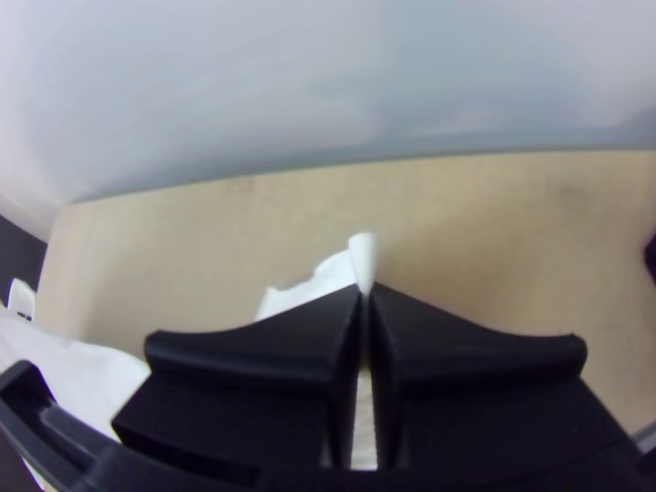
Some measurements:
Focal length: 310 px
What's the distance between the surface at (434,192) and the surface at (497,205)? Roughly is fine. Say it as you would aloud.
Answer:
five centimetres
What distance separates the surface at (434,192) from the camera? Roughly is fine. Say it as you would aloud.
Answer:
twenty-three centimetres
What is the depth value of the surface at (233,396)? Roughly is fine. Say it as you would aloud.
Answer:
four centimetres
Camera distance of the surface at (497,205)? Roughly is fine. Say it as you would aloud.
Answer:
twenty-one centimetres
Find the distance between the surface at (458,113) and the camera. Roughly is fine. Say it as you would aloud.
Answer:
twenty-five centimetres
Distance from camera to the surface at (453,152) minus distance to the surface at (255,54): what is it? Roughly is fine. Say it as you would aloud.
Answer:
eight centimetres
